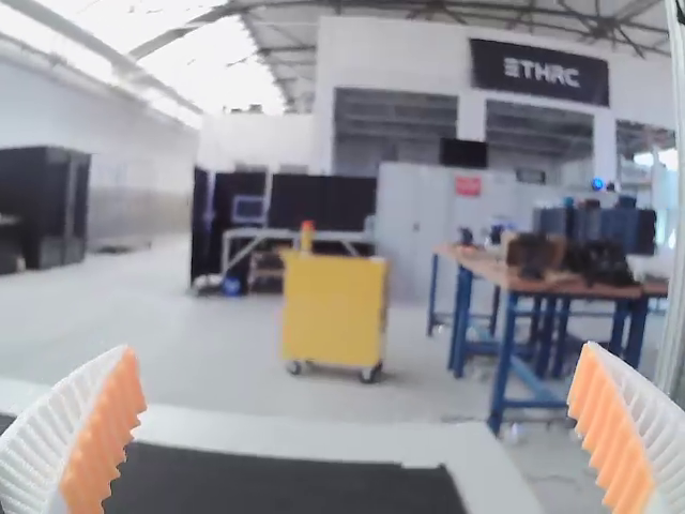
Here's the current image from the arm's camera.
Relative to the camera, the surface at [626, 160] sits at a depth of 709 cm.
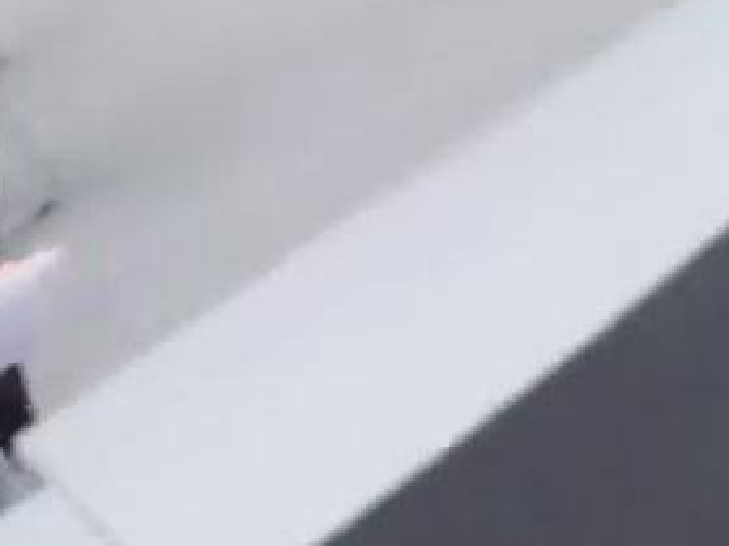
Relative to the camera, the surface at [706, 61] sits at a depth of 108 cm.
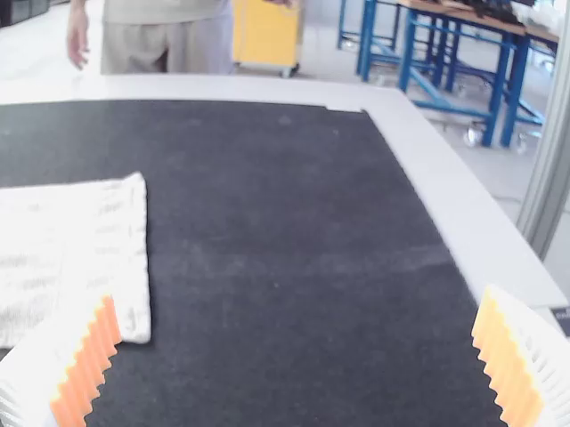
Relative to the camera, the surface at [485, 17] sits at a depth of 256 cm.
